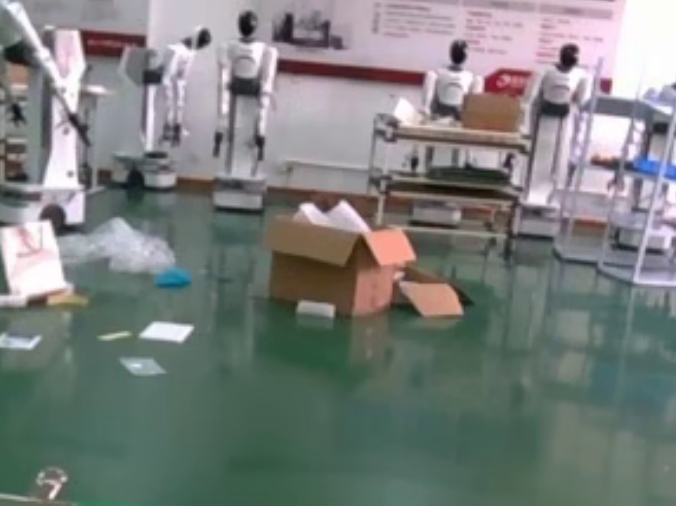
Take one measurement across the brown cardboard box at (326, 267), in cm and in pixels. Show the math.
Physical size ≈ 57.7 cm
Opposite edges: (272, 262), (394, 275)
Size in the image = sqrt((394 - 272)^2 + (275 - 262)^2) = 123 px
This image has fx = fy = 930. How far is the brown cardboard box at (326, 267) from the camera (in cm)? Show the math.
Distance from the camera = focal length * physical size / size in the image = 930 * 57.7 / 123 = 436.3 cm
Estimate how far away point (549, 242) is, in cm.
684.2
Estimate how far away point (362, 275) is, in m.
4.186
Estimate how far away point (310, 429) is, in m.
3.255
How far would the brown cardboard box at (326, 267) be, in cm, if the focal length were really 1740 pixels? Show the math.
Distance from the camera = focal length * physical size / size in the image = 1740 * 57.7 / 123 = 816.2 cm
